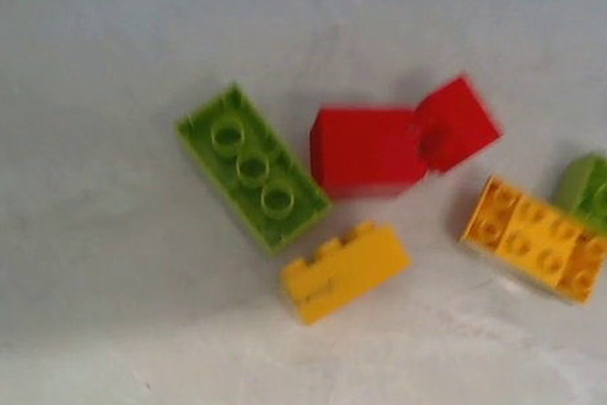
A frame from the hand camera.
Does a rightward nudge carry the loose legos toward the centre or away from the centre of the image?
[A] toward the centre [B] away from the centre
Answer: [B]
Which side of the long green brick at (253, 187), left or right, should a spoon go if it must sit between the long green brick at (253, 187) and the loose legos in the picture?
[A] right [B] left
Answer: [A]
